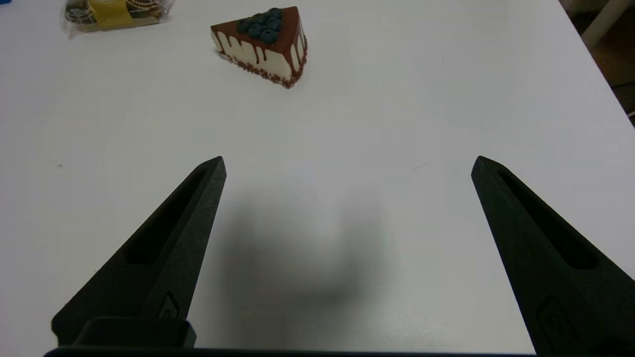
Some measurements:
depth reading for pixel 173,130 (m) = 0.318
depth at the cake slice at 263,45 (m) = 0.301
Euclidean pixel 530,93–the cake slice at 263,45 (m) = 0.264
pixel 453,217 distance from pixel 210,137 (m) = 0.232
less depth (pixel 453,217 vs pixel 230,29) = pixel 453,217
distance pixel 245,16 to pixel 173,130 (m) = 0.175
